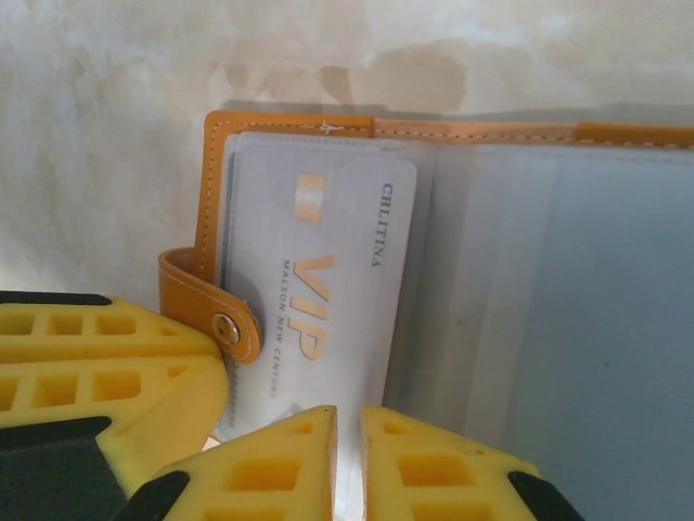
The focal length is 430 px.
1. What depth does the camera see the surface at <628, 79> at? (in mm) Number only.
75
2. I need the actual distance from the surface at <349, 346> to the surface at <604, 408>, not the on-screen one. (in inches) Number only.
2.0
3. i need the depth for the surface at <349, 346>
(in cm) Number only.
9.9
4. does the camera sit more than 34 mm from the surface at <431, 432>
yes
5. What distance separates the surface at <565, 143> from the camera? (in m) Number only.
0.081
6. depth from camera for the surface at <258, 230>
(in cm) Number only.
11.4
